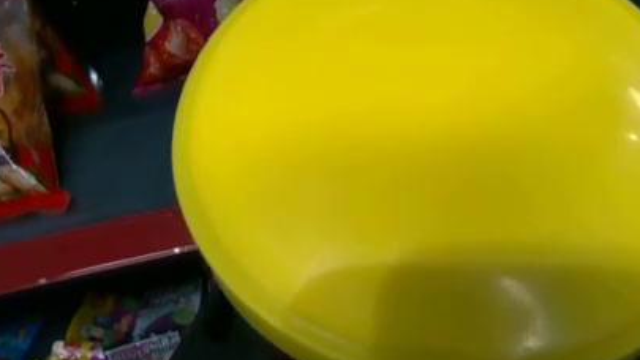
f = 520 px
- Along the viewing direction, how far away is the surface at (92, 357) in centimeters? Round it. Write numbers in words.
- eighty centimetres
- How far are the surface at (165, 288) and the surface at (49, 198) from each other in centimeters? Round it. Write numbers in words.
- forty-eight centimetres
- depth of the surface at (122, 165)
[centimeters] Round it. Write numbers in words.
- forty-eight centimetres
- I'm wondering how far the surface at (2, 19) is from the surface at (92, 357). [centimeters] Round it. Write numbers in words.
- fifty-one centimetres
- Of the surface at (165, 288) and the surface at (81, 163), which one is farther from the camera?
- the surface at (165, 288)
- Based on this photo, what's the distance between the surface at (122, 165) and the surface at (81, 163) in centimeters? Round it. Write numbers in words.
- four centimetres
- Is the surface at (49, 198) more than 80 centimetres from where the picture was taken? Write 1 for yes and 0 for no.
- 0
